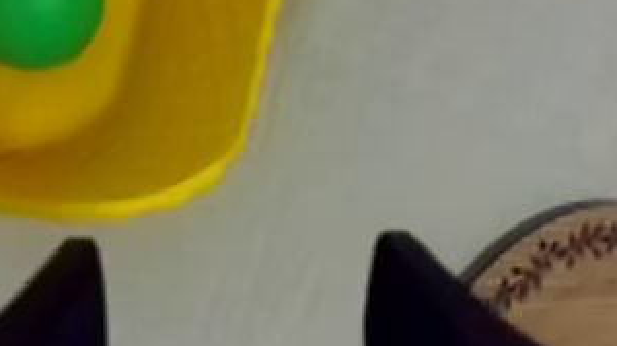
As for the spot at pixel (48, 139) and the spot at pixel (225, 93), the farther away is the spot at pixel (48, 139).
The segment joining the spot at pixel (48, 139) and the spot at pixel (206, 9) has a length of 0.104 meters.
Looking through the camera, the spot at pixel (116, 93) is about 0.393 meters away.
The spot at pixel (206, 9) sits 0.361 meters from the camera.
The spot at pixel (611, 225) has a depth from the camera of 0.488 meters.
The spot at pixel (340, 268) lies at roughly 0.440 meters from the camera.
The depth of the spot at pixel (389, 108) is 0.459 meters.
